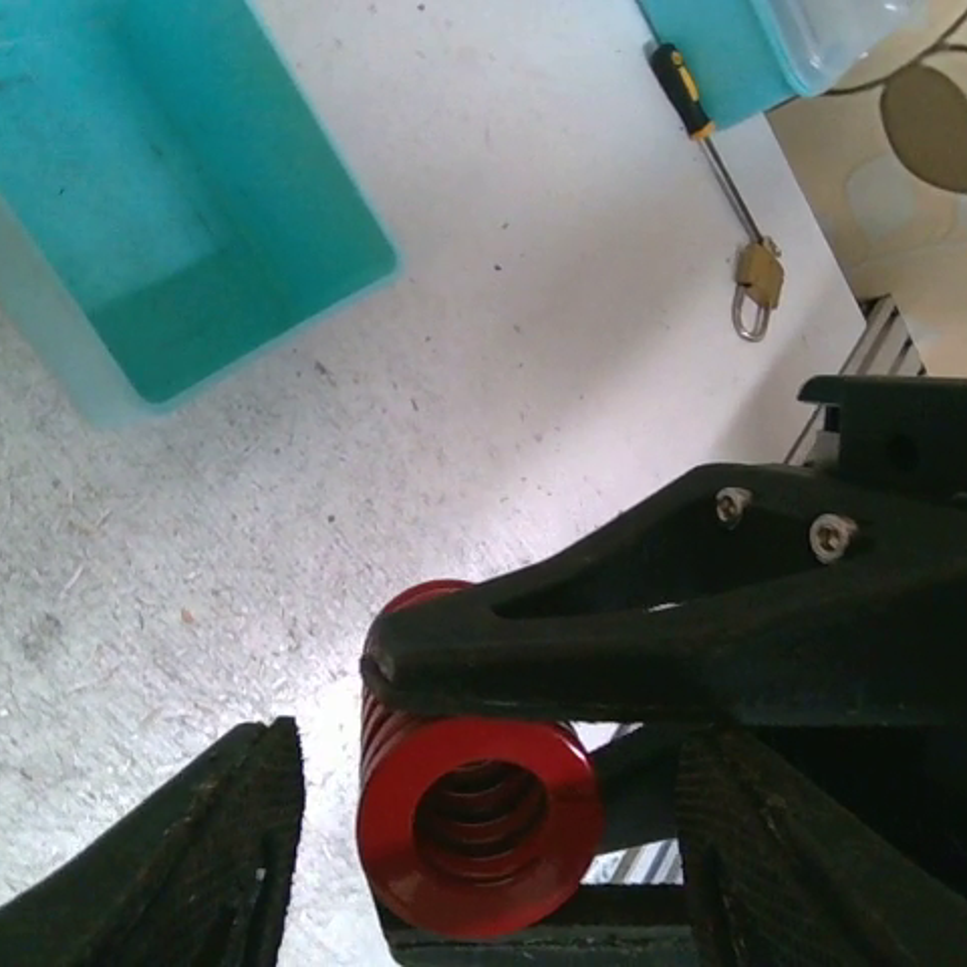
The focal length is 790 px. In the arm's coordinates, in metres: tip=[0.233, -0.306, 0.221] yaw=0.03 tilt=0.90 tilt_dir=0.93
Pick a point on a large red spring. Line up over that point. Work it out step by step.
Large red spring: pixel (478, 820)
Where the gripper would land: (499, 769)
Gap right in the picture ~ -0.001 m
Gap up in the picture ~ -0.007 m
Picture right, in the arm's axes = (cos(yaw), sin(yaw)) = (cos(0.03), sin(0.03)) = (1.000, 0.030)
Picture up, in the arm's axes = (-sin(yaw), cos(yaw)) = (-0.030, 1.000)
Move = gap right * picture right + gap up * picture up = -0.001 * (1.000, 0.030) + (-0.007) * (-0.030, 1.000) = (-0.001, -0.007) m
Goal = tip + move = (0.233, -0.306) + (-0.001, -0.007) = (0.232, -0.313) m
Distance to move = sqrt((-0.001)**2 + (-0.007)**2) = 0.007 m
Lined up before moving (within 0.02 m)? 0.007 < 0.02, so yes
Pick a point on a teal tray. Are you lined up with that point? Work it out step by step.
Teal tray: pixel (129, 166)
Where the gripper would land: (499, 769)
Gap right in the picture ~ -0.014 m
Gap up in the picture ~ 0.195 m
Picture right, in the arm's axes = (cos(yaw), sin(yaw)) = (cos(0.03), sin(0.03)) = (1.000, 0.030)
Picture up, in the arm's axes = (-sin(yaw), cos(yaw)) = (-0.030, 1.000)
Move = gap right * picture right + gap up * picture up = -0.014 * (1.000, 0.030) + 0.195 * (-0.030, 1.000) = (-0.020, 0.195) m
Goal = tip + move = (0.233, -0.306) + (-0.020, 0.195) = (0.213, -0.111) m
Distance to move = sqrt((-0.020)**2 + 0.195**2) = 0.196 m
Lined up (within 0.02 m)? 0.196 >= 0.02, so no
